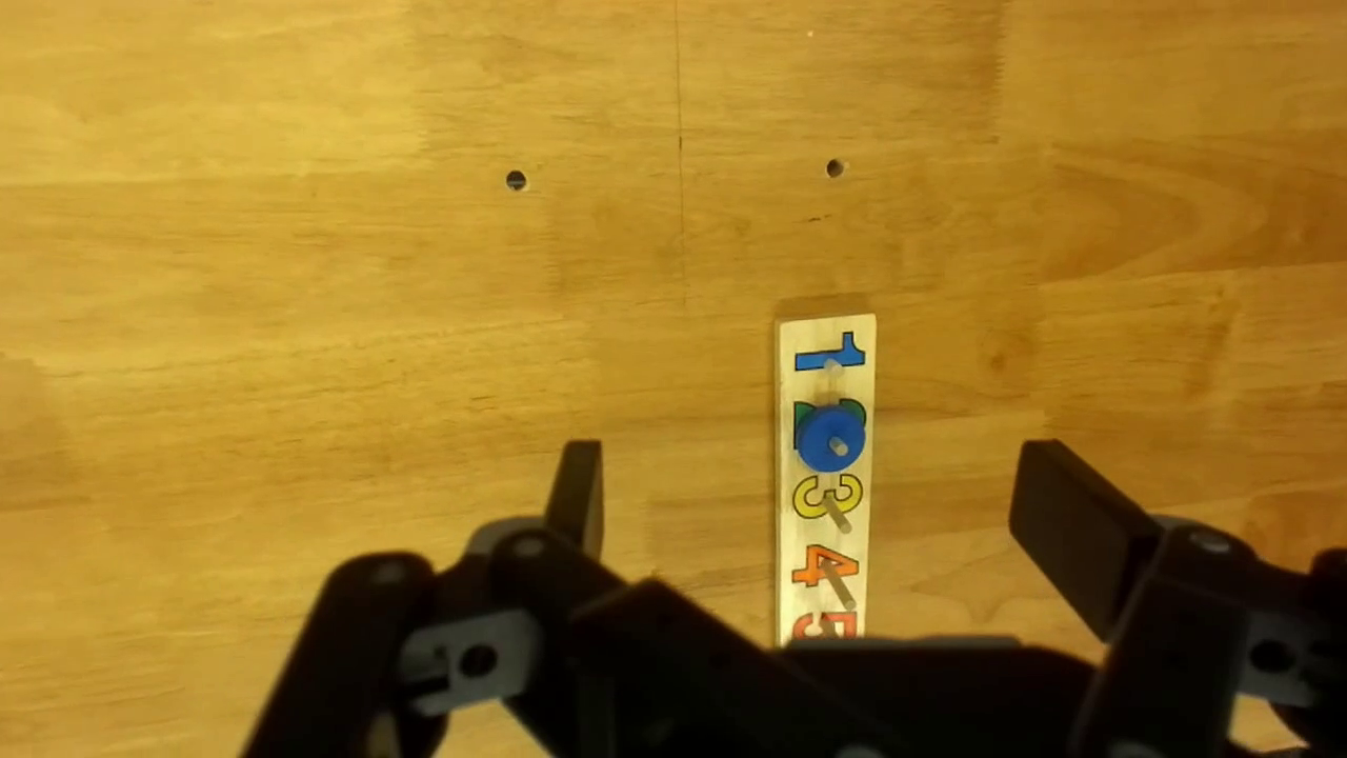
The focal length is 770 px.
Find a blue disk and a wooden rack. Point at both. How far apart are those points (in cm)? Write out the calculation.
Blue disk: at (829, 437), depth ≈ 42.3 cm
Wooden rack: at (788, 525), depth ≈ 44.7 cm
Difference in the image plane ≈ 5.6 cm
Depth difference = 44.7 - 42.3 = 2.4 cm
Total distance = √(difference in the image plane² + depth difference²) = √(5.6² + 2.4²) = 6.1 cm
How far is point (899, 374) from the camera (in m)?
0.44
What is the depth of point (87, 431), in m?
0.38
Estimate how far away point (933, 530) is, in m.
0.47
